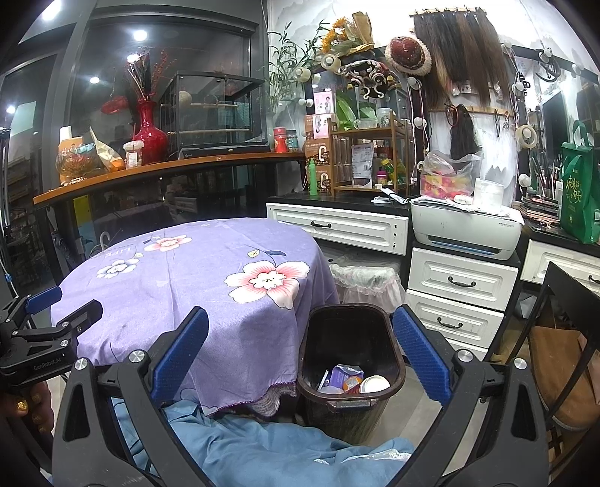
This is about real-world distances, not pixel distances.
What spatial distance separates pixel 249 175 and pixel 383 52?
56.32 inches

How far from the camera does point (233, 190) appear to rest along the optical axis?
195.0 cm

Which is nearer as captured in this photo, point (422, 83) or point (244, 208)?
point (422, 83)

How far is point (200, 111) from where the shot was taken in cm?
109.2

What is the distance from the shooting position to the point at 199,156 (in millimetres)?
1013

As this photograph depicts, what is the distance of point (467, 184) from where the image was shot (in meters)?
0.689

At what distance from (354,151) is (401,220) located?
20.18 inches

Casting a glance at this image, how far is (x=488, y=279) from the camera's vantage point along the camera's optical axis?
59.4 centimetres

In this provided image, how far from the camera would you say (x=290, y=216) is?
1.162 metres

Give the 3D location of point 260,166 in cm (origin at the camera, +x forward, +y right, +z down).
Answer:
(171.9, -31.0, -59.2)

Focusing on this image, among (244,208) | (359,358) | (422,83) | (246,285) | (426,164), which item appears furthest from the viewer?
(244,208)

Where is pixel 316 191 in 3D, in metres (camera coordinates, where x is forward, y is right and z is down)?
(1.211, 0.089, -0.271)

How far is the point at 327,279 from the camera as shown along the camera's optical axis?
613 millimetres

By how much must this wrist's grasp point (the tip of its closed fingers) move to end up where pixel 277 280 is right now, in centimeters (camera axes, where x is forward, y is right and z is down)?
(27.3, -4.1, 3.0)

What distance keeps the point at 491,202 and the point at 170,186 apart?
121.00 inches

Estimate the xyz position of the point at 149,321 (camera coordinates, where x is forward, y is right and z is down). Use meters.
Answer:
(0.278, -0.226, 0.119)

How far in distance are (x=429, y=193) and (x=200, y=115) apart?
1243 mm

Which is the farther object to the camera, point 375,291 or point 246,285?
point 375,291

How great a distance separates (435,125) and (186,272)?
1.198 m

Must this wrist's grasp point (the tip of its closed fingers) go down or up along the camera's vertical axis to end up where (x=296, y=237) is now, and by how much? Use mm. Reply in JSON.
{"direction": "up", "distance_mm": 50}

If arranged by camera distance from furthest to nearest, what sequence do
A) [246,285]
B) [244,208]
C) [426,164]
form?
[244,208]
[426,164]
[246,285]

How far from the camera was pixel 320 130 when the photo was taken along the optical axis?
1196 millimetres

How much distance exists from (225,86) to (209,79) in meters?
0.110

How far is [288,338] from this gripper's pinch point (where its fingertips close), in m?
0.252

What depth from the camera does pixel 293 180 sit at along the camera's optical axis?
5.400ft

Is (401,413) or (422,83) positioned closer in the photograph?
(401,413)

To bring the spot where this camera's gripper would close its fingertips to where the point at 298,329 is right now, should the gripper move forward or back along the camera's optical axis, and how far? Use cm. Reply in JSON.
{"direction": "forward", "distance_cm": 25.3}
